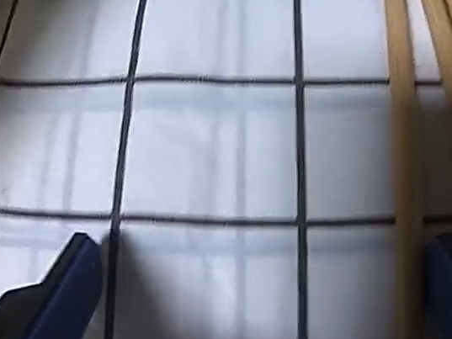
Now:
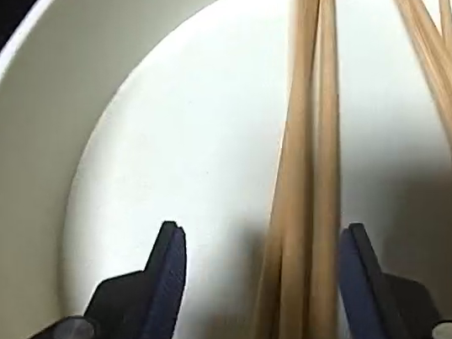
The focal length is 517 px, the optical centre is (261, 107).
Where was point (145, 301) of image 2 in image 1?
on the gripper
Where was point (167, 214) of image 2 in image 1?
out of view
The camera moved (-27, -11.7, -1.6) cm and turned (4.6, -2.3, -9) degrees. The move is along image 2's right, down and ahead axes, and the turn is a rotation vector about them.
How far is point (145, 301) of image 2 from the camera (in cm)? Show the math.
Match in image 1: it moves with the camera, so can't triangulate
Depth ~ 8.9 cm
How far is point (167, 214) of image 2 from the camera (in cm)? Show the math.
Match in image 1: out of view, so can't triangulate
Depth ~ 17.6 cm
